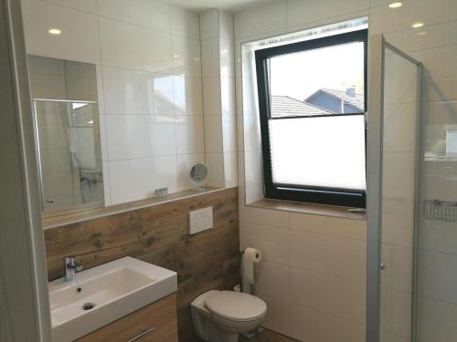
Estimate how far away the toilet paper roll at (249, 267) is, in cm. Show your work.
Endpoints: (253, 247), (244, 292)
Actual size ≈ 36.0 cm
Size in pixels = √((253 − 244)² + (292 − 247)²) = 46 px
Focal length ≈ 340 px
Depth = focal length × actual size / size in pixels = 340 × 36.0 / 46 = 266.1 cm
